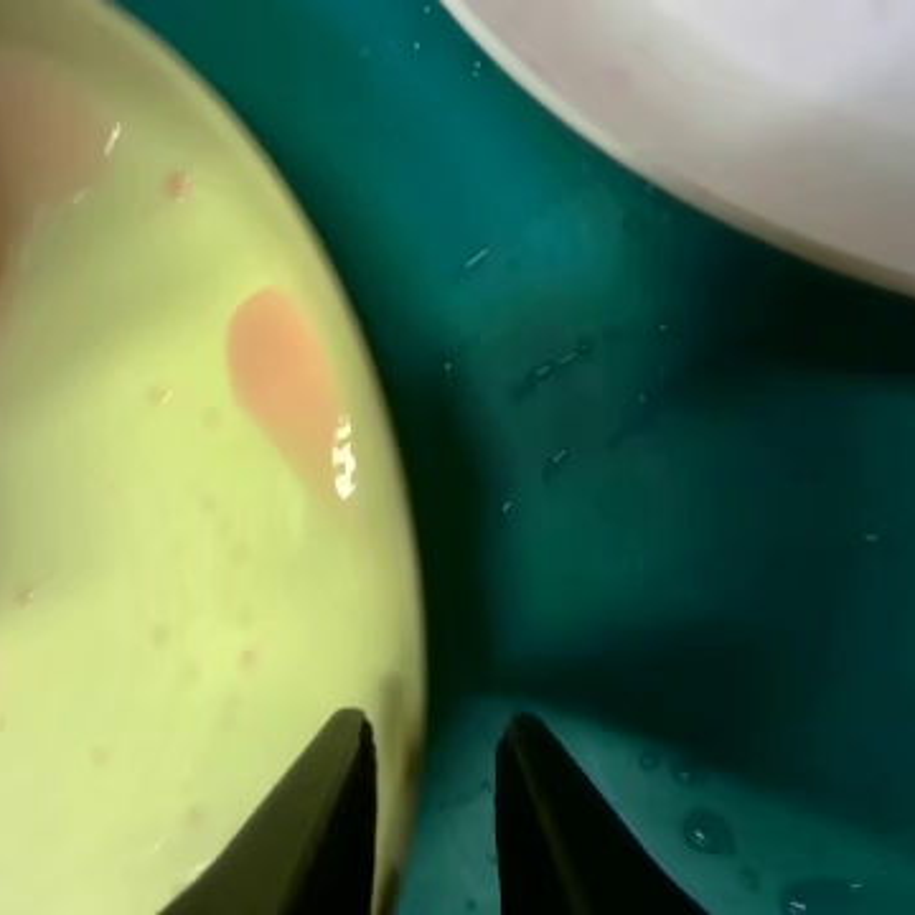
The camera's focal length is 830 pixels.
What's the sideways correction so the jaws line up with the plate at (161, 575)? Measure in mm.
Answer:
39 mm left
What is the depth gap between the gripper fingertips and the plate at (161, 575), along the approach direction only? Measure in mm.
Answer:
~29 mm
